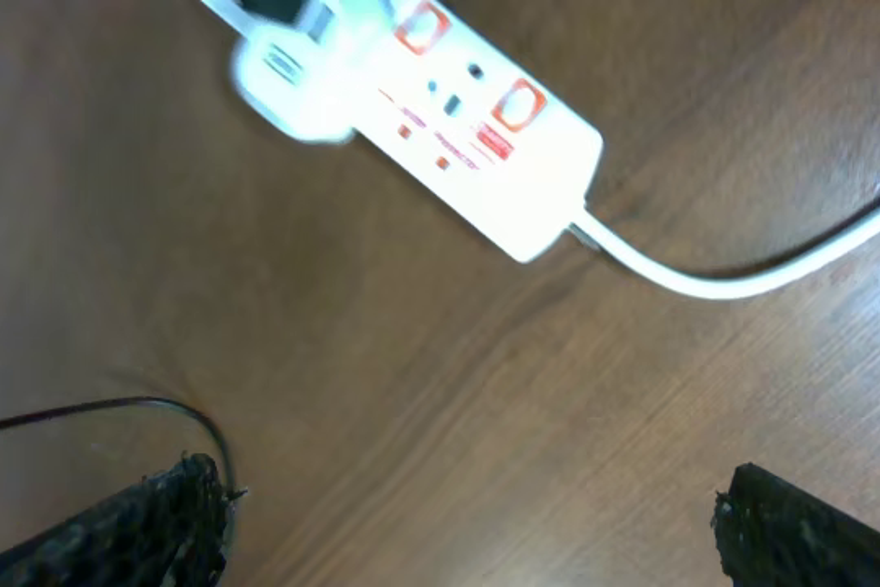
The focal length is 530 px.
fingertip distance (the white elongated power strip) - 195 millimeters
